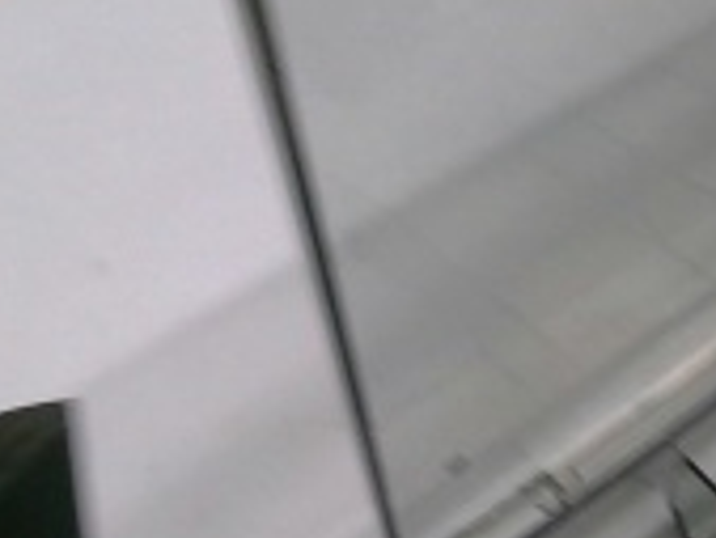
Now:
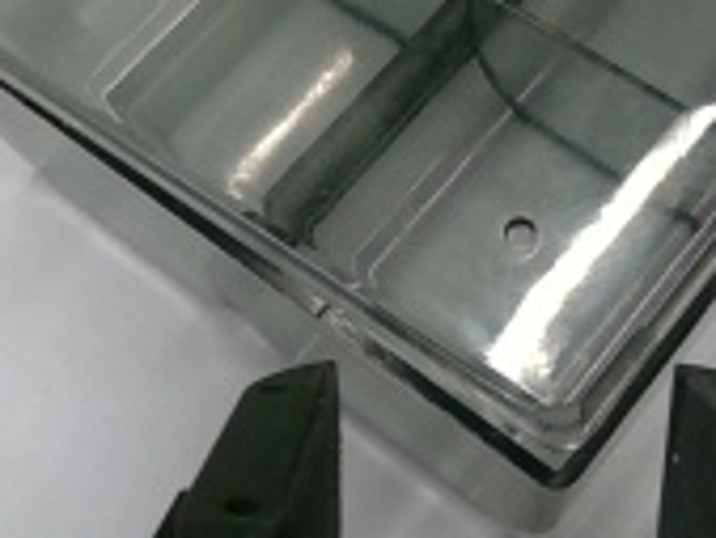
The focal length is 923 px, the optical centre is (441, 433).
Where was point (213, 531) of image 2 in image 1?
out of view
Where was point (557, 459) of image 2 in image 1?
out of view
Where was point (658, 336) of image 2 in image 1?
out of view
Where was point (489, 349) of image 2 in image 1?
out of view
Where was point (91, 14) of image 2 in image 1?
out of view
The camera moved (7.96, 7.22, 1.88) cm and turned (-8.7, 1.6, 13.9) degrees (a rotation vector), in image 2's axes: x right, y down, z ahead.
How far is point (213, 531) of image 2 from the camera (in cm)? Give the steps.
In image 1: out of view, so can't triangulate
Depth by eye: about 7.2 cm
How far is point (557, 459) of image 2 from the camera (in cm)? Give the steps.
In image 1: out of view, so can't triangulate
Depth by eye: about 10.0 cm
